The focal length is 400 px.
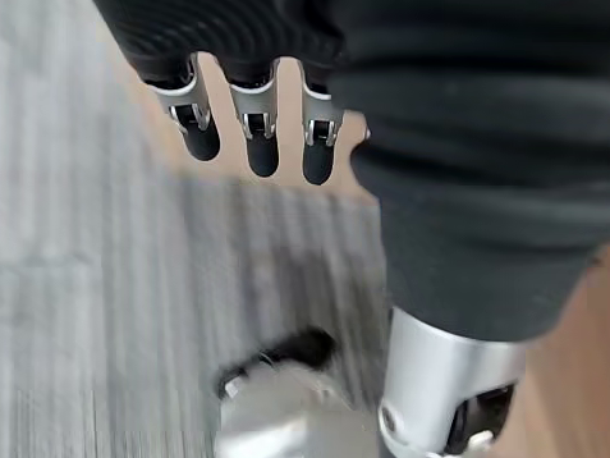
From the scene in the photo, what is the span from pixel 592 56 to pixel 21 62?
96.1 centimetres

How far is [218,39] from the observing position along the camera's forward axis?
0.282 feet

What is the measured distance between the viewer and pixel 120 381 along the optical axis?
562 millimetres

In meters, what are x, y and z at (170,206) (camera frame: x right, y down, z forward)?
(-0.228, -0.038, 0.682)

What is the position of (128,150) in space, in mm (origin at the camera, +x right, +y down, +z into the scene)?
(-311, -138, 716)

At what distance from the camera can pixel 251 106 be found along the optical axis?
6.17 inches

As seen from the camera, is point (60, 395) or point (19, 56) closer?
point (60, 395)

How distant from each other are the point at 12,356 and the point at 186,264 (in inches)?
11.07

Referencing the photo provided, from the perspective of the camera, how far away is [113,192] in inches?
26.79

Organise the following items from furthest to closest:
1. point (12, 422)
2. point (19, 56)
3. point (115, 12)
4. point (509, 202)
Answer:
point (19, 56) → point (12, 422) → point (115, 12) → point (509, 202)

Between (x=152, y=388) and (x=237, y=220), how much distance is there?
0.297 metres

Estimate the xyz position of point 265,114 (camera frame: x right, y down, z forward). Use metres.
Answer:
(-0.016, -0.045, 0.165)

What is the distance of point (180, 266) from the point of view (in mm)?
642

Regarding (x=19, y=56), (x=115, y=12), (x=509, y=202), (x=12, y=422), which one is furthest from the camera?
(x=19, y=56)

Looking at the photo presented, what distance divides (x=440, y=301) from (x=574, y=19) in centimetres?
3.7

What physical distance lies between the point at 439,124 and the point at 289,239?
63.3 cm

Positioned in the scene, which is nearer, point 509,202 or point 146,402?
point 509,202

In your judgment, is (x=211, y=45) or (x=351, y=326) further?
(x=351, y=326)

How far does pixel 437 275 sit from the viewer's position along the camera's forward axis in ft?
0.199

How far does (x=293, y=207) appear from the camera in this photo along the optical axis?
709 millimetres

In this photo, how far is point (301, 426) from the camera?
0.239m

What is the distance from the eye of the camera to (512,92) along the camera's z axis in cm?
4.9
